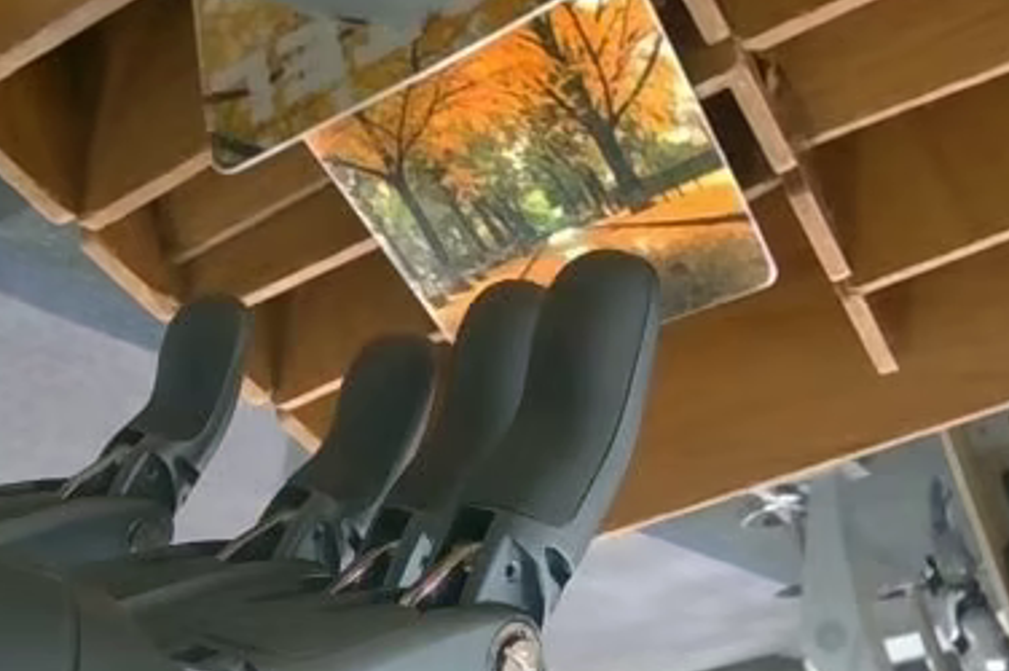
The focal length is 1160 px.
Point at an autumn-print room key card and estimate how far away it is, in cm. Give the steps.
Position in the image: (538, 157)
Opposite edges: (414, 286), (701, 114)
Size in pixels = sqrt((701 - 414)^2 + (286 - 114)^2) = 335 px
Real size: about 5.1 cm
Depth = focal length * real size / size in pixels = 1160 * 5.1 / 335 = 17.7 cm
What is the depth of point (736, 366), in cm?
23.0
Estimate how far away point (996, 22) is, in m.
0.173
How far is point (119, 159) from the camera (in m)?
0.186
